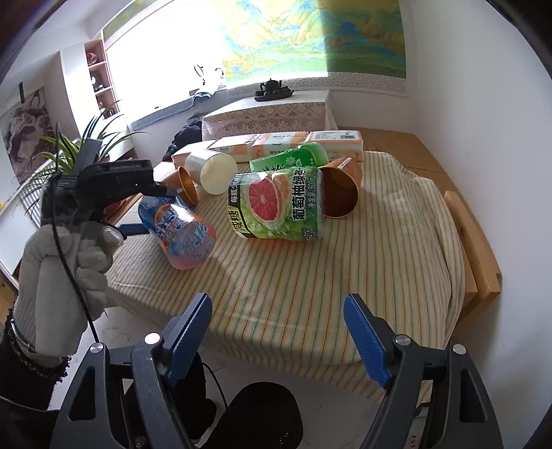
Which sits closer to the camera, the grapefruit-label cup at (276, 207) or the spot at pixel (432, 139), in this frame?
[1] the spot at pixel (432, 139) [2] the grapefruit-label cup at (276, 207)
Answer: 2
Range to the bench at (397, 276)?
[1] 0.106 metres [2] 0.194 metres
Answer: 2
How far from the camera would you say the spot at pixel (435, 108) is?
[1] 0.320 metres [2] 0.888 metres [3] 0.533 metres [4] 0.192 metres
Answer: 2
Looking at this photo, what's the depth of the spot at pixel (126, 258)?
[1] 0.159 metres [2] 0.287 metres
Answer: 2
